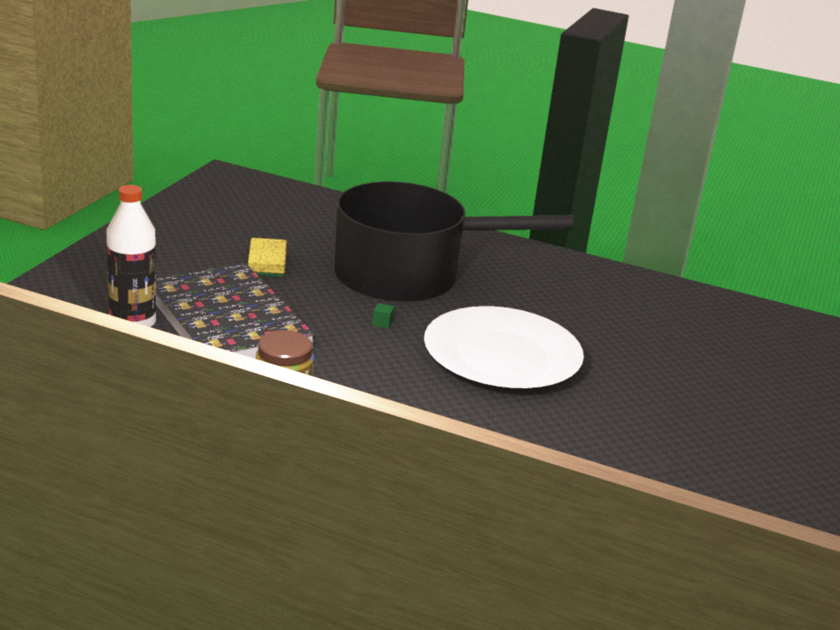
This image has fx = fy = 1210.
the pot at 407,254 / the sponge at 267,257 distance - 0.2 meters
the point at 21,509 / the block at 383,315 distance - 0.6 meters
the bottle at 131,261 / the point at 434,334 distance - 0.4 meters
